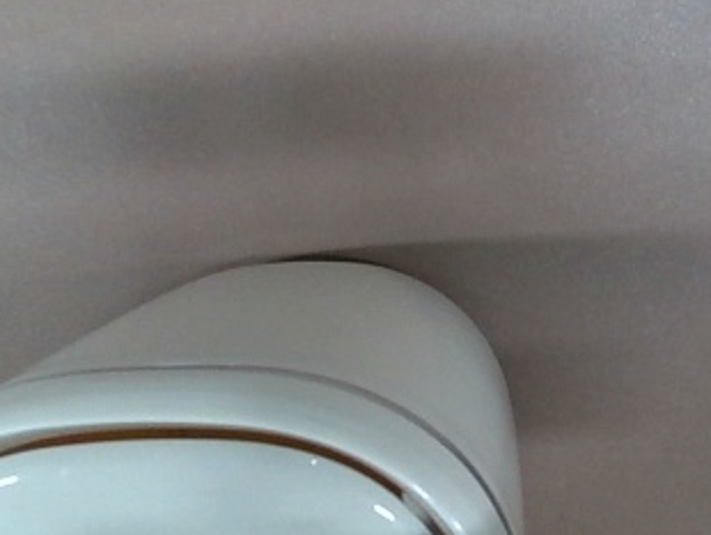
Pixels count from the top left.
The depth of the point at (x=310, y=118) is 27.7 cm.
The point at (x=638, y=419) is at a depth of 28.0 cm.
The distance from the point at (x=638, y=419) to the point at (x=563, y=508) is 4.1 cm.
